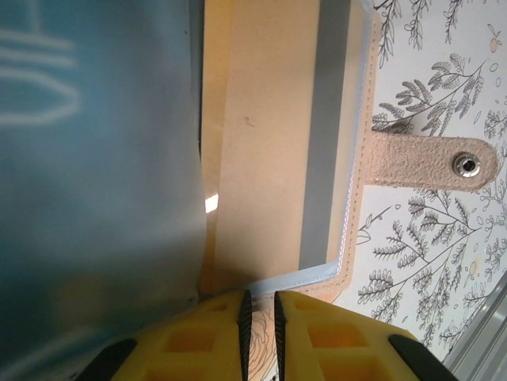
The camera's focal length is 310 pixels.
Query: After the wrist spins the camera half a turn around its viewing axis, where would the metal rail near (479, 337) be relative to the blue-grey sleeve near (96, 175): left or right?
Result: left
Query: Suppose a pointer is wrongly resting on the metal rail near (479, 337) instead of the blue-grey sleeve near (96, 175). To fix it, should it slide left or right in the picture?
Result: left
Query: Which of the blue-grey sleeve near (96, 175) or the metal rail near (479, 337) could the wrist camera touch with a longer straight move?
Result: the metal rail
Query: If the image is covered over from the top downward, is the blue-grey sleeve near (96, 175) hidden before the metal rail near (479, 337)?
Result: yes
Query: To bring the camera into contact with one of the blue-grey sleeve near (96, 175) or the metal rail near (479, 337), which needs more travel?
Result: the metal rail
